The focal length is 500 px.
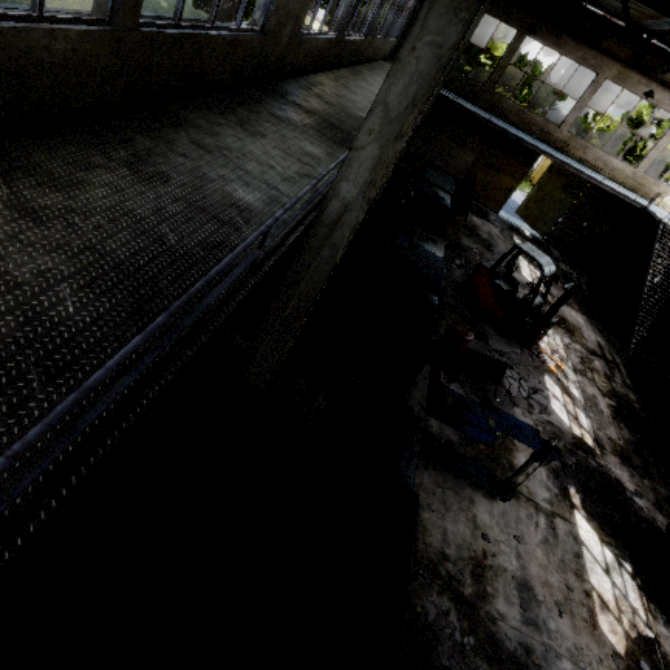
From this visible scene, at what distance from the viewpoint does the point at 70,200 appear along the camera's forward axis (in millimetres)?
3759

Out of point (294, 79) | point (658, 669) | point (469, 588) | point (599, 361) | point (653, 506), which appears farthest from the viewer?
point (599, 361)

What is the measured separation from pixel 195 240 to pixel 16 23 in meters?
2.12

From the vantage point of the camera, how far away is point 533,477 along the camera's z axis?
36.1 ft

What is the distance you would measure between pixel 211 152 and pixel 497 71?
2246 cm

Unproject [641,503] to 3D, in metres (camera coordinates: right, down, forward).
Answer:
(7.00, 3.83, 12.19)

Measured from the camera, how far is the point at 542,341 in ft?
55.0

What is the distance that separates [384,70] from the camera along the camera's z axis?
19434 millimetres

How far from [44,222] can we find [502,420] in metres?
7.86

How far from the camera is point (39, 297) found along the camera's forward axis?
114 inches

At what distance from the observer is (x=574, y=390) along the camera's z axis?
49.5ft

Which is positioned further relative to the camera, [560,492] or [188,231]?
[560,492]

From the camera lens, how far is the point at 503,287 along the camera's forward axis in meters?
15.7

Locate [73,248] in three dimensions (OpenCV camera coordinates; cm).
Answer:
(-187, -62, 337)

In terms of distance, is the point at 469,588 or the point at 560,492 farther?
the point at 560,492

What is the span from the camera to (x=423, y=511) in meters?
8.82

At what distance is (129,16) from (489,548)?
9.30m

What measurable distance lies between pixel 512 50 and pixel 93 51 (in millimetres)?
23697

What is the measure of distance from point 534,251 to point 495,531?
30.2 ft

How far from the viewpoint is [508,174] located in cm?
2593

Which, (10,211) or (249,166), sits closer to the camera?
(10,211)

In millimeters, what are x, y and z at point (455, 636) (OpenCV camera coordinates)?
(1668, 4221, 7379)

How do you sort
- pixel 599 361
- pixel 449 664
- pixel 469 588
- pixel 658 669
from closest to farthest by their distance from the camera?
pixel 449 664 → pixel 469 588 → pixel 658 669 → pixel 599 361
